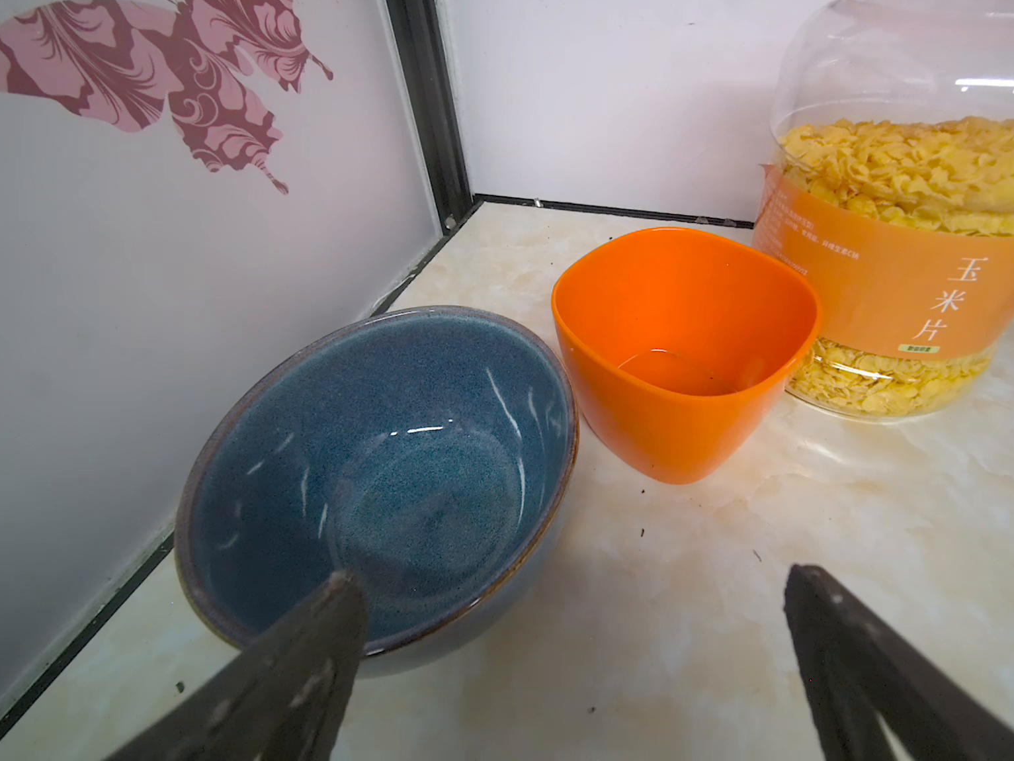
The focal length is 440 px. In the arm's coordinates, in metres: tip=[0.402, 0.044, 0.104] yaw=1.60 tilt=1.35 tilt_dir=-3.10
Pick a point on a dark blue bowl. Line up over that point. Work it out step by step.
Dark blue bowl: pixel (390, 461)
Going straight down, the gripper lands at: (577, 720)
Gap right in the picture ≈ -0.090 m
Gap up in the picture ≈ 0.093 m
Picture right, in the arm's axes = (cos(yaw), sin(yaw)) = (cos(1.60), sin(1.60)) = (-0.029, 1.000)
Picture up, in the arm's axes = (-sin(yaw), cos(yaw)) = (-1.000, -0.029)
Move = gap right × picture right + gap up × picture up = -0.090 × (-0.029, 1.000) + 0.093 × (-1.000, -0.029) = (-0.090, -0.093) m
New position = tip + move = (0.402, 0.044) + (-0.090, -0.093) = (0.312, -0.049) m
Distance to move = √((-0.090)² + (-0.093)²) = 0.129 m
Already lined up (within 0.02 m)? 0.129 ≥ 0.02, so no
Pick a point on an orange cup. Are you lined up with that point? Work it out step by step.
Orange cup: pixel (686, 318)
Going straight down, the gripper lands at: (577, 720)
Gap right in the picture ≈ 0.068 m
Gap up in the picture ≈ 0.175 m
Picture right, in the arm's axes = (cos(yaw), sin(yaw)) = (cos(1.60), sin(1.60)) = (-0.029, 1.000)
Picture up, in the arm's axes = (-sin(yaw), cos(yaw)) = (-1.000, -0.029)
Move = gap right × picture right + gap up × picture up = 0.068 × (-0.029, 1.000) + 0.175 × (-1.000, -0.029) = (-0.177, 0.063) m
New position = tip + move = (0.402, 0.044) + (-0.177, 0.063) = (0.225, 0.107) m
Distance to move = √((-0.177)² + 0.063²) = 0.188 m
Lined up (within 0.02 m)? 0.188 ≥ 0.02, so no
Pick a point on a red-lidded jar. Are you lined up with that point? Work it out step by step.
Red-lidded jar: pixel (981, 94)
Going straight down, the gripper lands at: (577, 720)
Gap right in the picture ≈ 0.146 m
Gap up in the picture ≈ 0.132 m
Picture right, in the arm's axes = (cos(yaw), sin(yaw)) = (cos(1.60), sin(1.60)) = (-0.029, 1.000)
Picture up, in the arm's axes = (-sin(yaw), cos(yaw)) = (-1.000, -0.029)
Move = gap right × picture right + gap up × picture up = 0.146 × (-0.029, 1.000) + 0.132 × (-1.000, -0.029) = (-0.136, 0.142) m
New position = tip + move = (0.402, 0.044) + (-0.136, 0.142) = (0.266, 0.186) m
Distance to move = √((-0.136)² + 0.142²) = 0.197 m
Lined up (within 0.02 m)? 0.197 ≥ 0.02, so no
